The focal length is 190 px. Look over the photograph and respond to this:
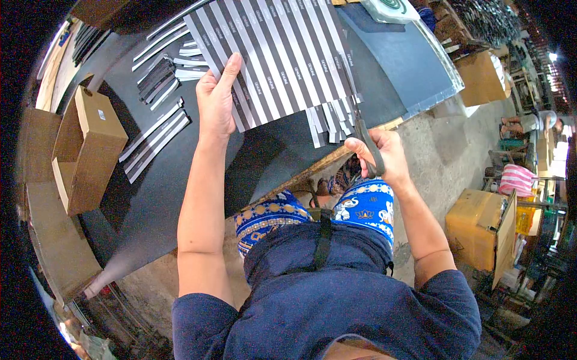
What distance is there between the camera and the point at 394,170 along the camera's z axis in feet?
0.790

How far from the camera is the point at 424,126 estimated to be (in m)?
1.187

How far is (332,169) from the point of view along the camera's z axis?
108.6cm

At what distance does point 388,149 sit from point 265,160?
20.2 centimetres

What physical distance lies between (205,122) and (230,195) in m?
0.143

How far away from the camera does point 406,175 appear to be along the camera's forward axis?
0.801 feet

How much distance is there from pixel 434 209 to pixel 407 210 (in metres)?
1.418

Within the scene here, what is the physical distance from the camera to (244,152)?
311 mm

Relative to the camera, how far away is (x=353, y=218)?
42.7 cm

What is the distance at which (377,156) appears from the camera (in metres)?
0.230

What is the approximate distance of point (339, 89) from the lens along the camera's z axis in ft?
0.749

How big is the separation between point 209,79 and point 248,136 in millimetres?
128

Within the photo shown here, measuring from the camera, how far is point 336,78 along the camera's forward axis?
222 millimetres

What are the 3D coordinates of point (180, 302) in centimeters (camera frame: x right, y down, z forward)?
(-16.2, 17.0, 16.8)

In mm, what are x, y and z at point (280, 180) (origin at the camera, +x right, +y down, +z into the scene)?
(-33, 5, 320)

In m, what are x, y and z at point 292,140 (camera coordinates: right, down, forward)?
(-0.011, -0.066, 0.320)
